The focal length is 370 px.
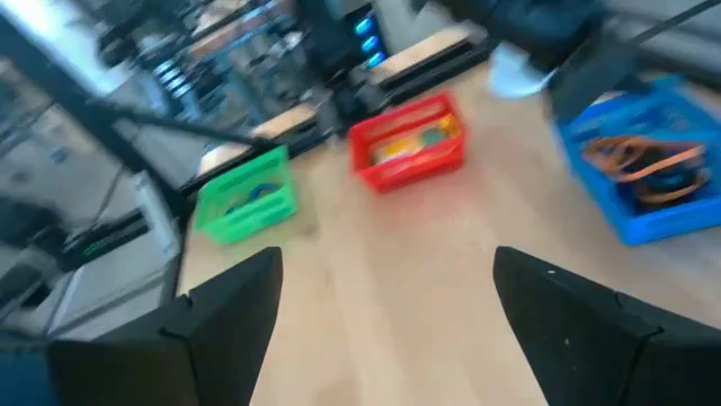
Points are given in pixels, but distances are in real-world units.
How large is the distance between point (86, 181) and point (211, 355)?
4.282 metres

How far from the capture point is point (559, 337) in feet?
0.256

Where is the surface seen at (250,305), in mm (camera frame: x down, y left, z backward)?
(23, 24, -81)

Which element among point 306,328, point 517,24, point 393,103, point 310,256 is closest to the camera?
point 517,24

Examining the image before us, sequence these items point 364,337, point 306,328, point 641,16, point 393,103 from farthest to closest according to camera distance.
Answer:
point 641,16, point 393,103, point 306,328, point 364,337

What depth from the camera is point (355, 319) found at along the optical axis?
0.388m

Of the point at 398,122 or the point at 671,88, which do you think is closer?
the point at 671,88

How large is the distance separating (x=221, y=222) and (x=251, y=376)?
1.549 feet

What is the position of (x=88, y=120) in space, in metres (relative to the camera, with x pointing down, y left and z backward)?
(-0.118, 0.400, -0.535)

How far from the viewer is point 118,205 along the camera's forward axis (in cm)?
280.3

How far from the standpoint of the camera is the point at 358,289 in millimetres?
413

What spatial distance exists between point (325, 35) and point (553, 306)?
544 mm

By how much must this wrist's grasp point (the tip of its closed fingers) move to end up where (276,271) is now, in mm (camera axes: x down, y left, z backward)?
(1, 33, 10)

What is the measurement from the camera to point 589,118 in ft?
1.275

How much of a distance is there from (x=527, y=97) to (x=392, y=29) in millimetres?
2251

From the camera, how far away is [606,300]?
71 millimetres

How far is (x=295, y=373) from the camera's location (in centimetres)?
37.3

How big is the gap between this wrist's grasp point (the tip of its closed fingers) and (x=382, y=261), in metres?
0.323

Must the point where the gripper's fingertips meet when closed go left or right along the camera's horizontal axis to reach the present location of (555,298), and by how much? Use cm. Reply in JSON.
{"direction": "right", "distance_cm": 3.2}

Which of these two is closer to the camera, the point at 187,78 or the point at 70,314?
the point at 187,78

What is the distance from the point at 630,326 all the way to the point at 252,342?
0.244 feet

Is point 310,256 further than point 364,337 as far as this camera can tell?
Yes

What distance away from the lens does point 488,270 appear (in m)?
0.368

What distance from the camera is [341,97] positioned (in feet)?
2.039

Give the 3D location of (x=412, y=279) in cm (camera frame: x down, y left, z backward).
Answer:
(8.5, -5.8, -39.5)

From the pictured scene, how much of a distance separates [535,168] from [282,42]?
310.0 cm

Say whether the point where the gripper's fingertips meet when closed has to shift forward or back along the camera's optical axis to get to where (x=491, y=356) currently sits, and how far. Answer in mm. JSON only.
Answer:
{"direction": "forward", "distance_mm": 202}
